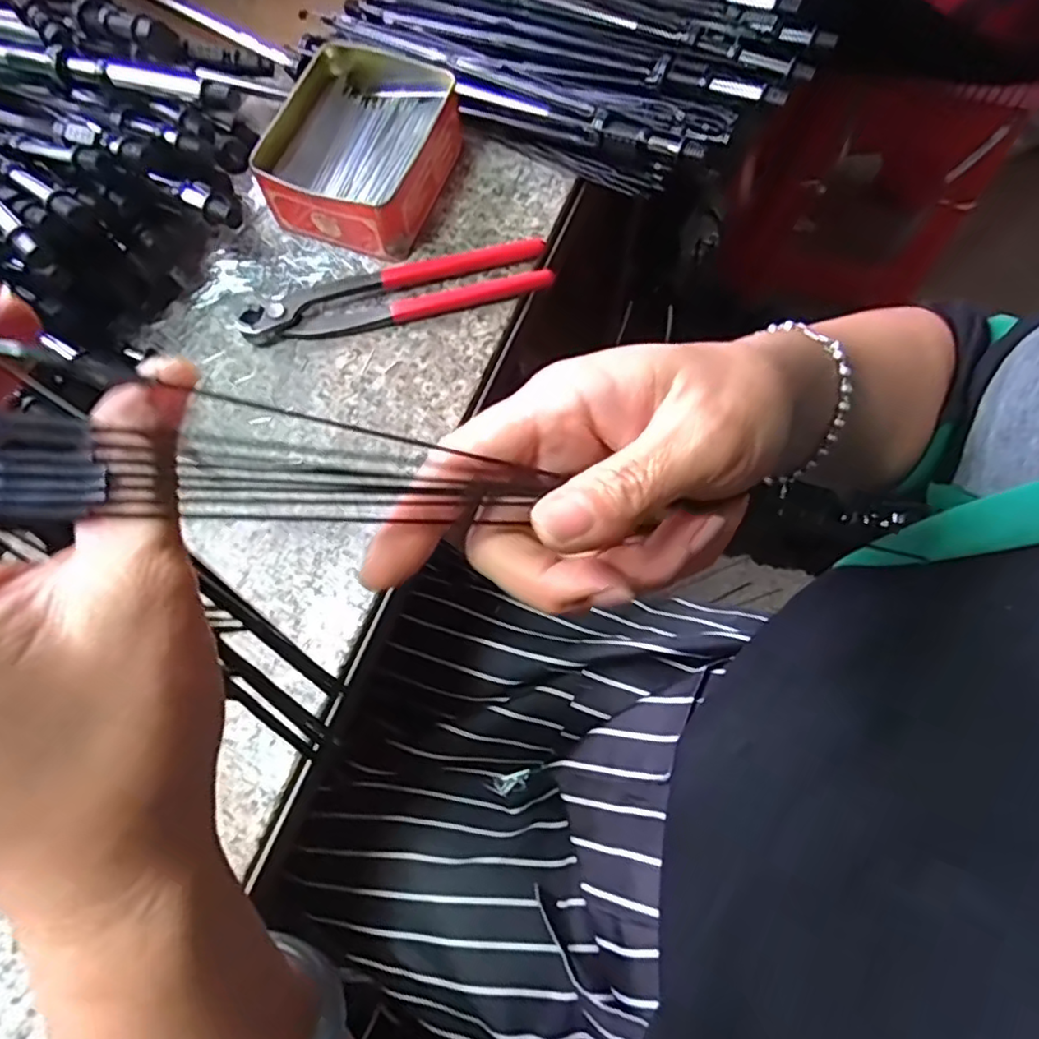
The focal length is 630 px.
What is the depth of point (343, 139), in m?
0.39
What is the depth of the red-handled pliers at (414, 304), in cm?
40.0
